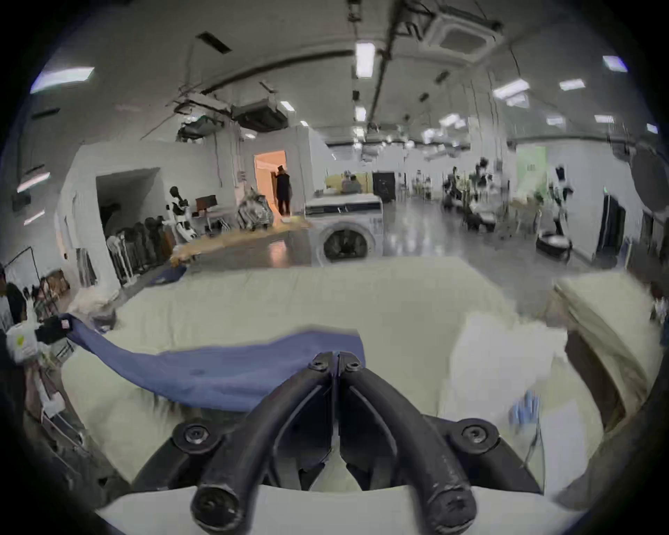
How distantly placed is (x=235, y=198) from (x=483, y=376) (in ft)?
21.810

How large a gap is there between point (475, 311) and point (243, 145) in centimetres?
735.9

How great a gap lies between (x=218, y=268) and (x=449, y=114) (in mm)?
8511

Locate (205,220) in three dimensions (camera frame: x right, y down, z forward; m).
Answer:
(-3.634, -1.329, 4.732)

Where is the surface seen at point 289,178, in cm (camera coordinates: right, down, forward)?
(-144.3, -285.8, 580.6)

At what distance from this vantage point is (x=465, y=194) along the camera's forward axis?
515.8 centimetres

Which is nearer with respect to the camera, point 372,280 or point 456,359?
point 456,359

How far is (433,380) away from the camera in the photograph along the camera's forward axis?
1.212ft

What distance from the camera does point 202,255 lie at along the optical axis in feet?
3.478

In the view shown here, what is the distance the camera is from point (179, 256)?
1.015 m

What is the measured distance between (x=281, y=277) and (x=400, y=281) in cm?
57.6

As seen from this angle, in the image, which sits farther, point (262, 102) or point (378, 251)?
point (262, 102)

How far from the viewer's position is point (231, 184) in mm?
5319

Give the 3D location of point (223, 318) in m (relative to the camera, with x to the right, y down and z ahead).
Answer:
(-0.428, 0.197, 0.677)

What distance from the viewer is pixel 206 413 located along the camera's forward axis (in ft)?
1.017

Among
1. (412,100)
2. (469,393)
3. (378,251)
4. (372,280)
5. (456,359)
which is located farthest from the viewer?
(412,100)

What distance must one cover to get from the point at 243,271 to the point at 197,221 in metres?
5.100

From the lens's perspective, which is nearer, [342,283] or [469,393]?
[469,393]

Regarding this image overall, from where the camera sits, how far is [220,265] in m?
1.146

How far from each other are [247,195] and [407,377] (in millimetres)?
1464

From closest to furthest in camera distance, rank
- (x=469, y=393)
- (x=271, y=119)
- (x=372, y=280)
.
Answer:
1. (x=469, y=393)
2. (x=372, y=280)
3. (x=271, y=119)

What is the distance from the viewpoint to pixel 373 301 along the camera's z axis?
70.6cm

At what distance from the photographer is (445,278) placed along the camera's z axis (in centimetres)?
78.1
